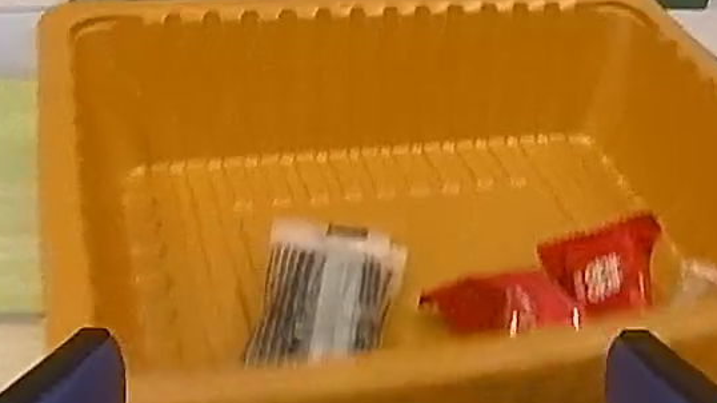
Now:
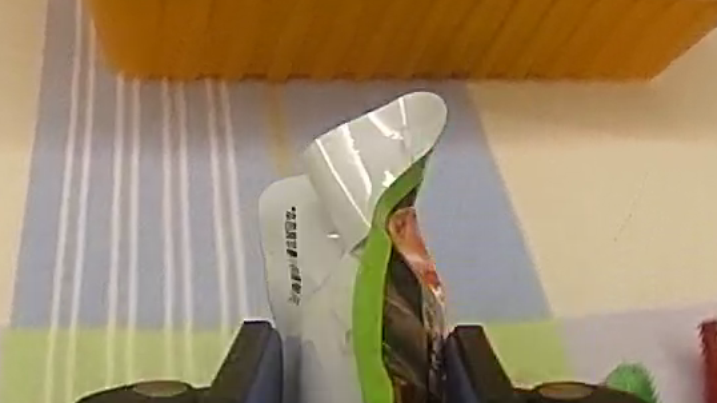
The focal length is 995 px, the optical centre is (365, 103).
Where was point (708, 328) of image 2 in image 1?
out of view
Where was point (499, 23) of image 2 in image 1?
[588, 374]
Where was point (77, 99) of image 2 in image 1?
out of view
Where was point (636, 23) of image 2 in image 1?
out of view
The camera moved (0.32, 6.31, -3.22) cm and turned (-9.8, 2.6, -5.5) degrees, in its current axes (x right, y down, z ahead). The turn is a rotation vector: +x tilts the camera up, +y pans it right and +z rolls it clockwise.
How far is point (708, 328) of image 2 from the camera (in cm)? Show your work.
Match in image 1: out of view, so can't triangulate
Depth by eye ≈ 26.6 cm
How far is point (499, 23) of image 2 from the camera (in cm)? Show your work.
Match in image 1: (588, 374)
Lens distortion: too large to triangulate
Depth by eye ≈ 32.7 cm
